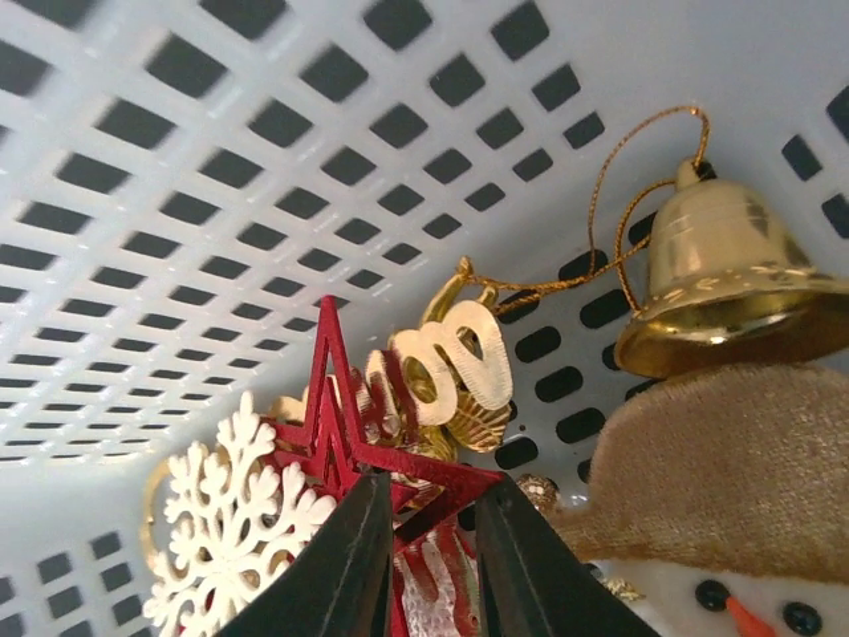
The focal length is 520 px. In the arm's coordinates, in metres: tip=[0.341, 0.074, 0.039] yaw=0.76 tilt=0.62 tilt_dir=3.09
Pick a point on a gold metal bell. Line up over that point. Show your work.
Gold metal bell: pixel (738, 295)
Going straight down, the gripper lands at: (434, 500)
Offset right in the picture ≈ 0.048 m
Offset up in the picture ≈ 0.037 m
Picture right, in the arm's axes = (cos(yaw), sin(yaw)) = (cos(0.76), sin(0.76)) = (0.725, 0.689)
Picture up, in the arm's axes = (-sin(yaw), cos(yaw)) = (-0.689, 0.725)
Move = offset right · picture right + offset up · picture up = 0.048 · (0.725, 0.689) + 0.037 · (-0.689, 0.725) = (0.009, 0.060) m
Target = tip + move = (0.341, 0.074) + (0.009, 0.060) = (0.350, 0.134) m
Length of the move = √(0.009² + 0.060²) = 0.061 m
Already lined up (within 0.02 m)? 0.061 ≥ 0.02, so no
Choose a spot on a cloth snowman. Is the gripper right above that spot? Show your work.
Cloth snowman: pixel (718, 510)
Going straight down, the gripper lands at: (434, 500)
Offset right in the picture ≈ 0.047 m
Offset up in the picture ≈ 0.004 m
Picture right, in the arm's axes = (cos(yaw), sin(yaw)) = (cos(0.76), sin(0.76)) = (0.725, 0.689)
Picture up, in the arm's axes = (-sin(yaw), cos(yaw)) = (-0.689, 0.725)
Move = offset right · picture right + offset up · picture up = 0.047 · (0.725, 0.689) + 0.004 · (-0.689, 0.725) = (0.031, 0.035) m
Target = tip + move = (0.341, 0.074) + (0.031, 0.035) = (0.372, 0.109) m
Length of the move = √(0.031² + 0.035²) = 0.047 m
Lined up (within 0.02 m)? 0.047 ≥ 0.02, so no
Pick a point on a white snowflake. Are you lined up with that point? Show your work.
White snowflake: pixel (240, 531)
Going straight down, the gripper lands at: (434, 500)
Offset right in the picture ≈ -0.057 m
Offset up in the picture ≈ -0.020 m
Picture right, in the arm's axes = (cos(yaw), sin(yaw)) = (cos(0.76), sin(0.76)) = (0.725, 0.689)
Picture up, in the arm's axes = (-sin(yaw), cos(yaw)) = (-0.689, 0.725)
Move = offset right · picture right + offset up · picture up = -0.057 · (0.725, 0.689) + (-0.020) · (-0.689, 0.725) = (-0.028, -0.054) m
Target = tip + move = (0.341, 0.074) + (-0.028, -0.054) = (0.313, 0.020) m
Length of the move = √((-0.028)² + (-0.054)²) = 0.061 m
Lined up (within 0.02 m)? 0.061 ≥ 0.02, so no
